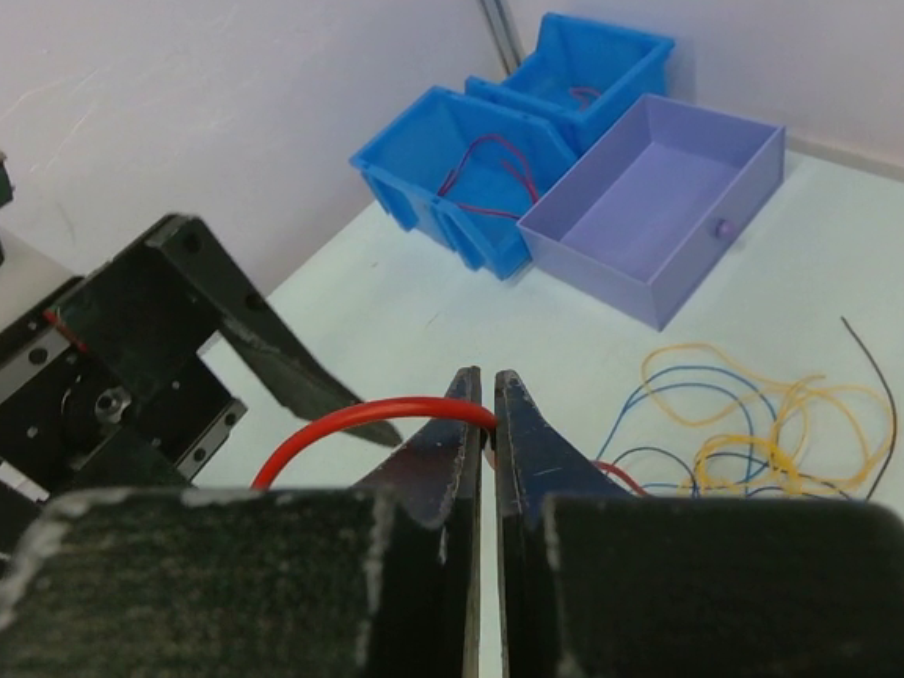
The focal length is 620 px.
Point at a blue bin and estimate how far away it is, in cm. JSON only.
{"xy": [410, 157], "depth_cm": 77.7}
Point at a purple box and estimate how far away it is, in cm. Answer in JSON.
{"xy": [639, 220], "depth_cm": 66.5}
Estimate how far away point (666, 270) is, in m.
0.54
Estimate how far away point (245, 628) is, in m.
0.03
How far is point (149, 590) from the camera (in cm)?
3.1
